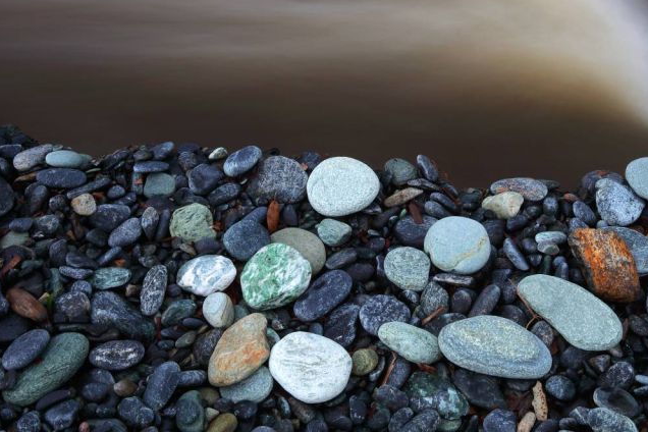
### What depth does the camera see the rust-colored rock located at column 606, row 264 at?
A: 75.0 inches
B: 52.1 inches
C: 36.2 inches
C

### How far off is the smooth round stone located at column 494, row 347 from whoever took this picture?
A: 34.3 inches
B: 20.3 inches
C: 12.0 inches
A

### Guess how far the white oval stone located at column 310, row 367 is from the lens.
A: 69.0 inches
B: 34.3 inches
B

